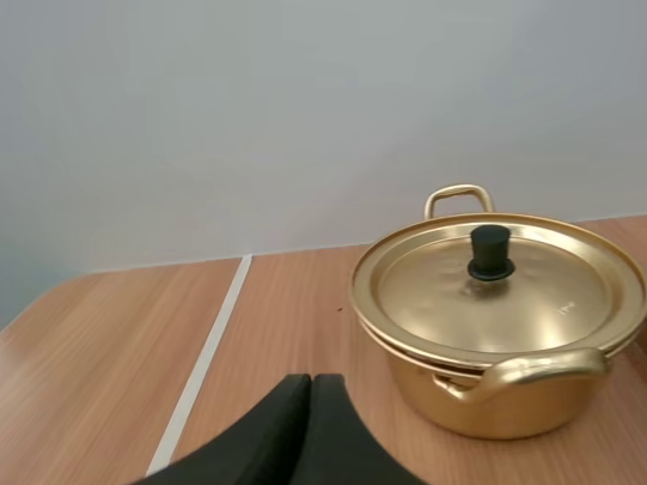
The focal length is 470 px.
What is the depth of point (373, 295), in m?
0.281
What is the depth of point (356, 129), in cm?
43.4
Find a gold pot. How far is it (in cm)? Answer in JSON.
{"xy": [501, 325], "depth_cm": 24.1}
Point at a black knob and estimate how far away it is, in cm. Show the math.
Pixel: (492, 253)
Opposite edges: (490, 225), (490, 282)
Span in pixels = 282 - 225 = 57 px
Real span ≈ 3.2 cm
Distance from the camera = focal length × real span / span in pixels = 470 × 3.2 / 57 = 26.4 cm
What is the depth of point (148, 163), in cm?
44.9
